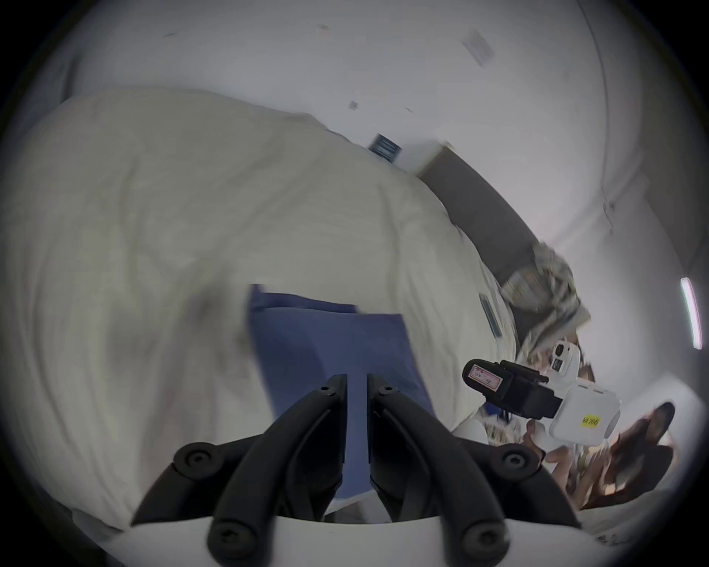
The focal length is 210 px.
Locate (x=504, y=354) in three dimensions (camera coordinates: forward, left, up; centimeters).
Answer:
(54.9, -48.6, -23.0)

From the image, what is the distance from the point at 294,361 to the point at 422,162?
1.414 metres

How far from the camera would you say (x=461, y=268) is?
26.36 inches

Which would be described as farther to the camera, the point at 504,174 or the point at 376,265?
the point at 504,174

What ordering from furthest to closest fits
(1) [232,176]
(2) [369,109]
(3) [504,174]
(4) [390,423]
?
1. (3) [504,174]
2. (2) [369,109]
3. (1) [232,176]
4. (4) [390,423]

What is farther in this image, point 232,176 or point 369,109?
point 369,109

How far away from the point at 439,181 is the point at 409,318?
1031 millimetres

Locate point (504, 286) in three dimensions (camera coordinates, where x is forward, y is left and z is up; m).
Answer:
(0.723, -0.613, -0.010)

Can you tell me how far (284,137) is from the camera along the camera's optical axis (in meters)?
0.484

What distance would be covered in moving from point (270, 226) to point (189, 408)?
0.251 meters

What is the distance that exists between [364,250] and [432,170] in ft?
3.447

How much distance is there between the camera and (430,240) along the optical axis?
2.063 ft

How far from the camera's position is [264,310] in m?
0.210

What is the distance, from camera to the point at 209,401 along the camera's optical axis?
135 millimetres

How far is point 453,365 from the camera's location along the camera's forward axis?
363 millimetres

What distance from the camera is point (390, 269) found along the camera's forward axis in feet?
1.338

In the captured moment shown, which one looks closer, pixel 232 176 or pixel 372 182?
pixel 232 176

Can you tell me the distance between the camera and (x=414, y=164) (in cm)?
119.4

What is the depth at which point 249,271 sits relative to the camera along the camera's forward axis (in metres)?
0.229

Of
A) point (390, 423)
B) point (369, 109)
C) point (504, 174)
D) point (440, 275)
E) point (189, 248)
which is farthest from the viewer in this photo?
point (504, 174)

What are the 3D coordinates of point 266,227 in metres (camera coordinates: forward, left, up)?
(0.280, 0.127, 0.082)

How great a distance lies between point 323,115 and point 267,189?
823 millimetres

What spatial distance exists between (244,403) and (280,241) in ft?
0.689
